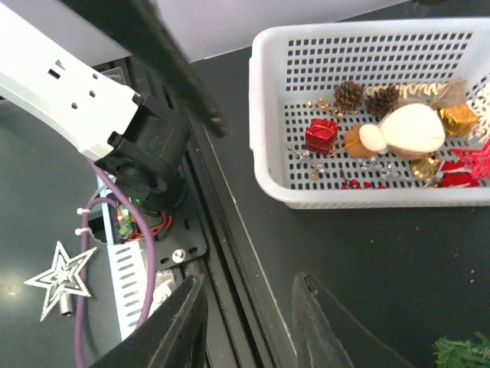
For the quickest grab of the star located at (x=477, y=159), should the gripper parked at the right or left edge of the picture be used?

right

Taking rightward in the camera view as positive, is the sideways position of the star minus that of the gripper negative or positive?

positive

If this photo were printed and then turned round through a half circle, which side would the red gift box located at (x=322, y=133) be on, left or right?

left

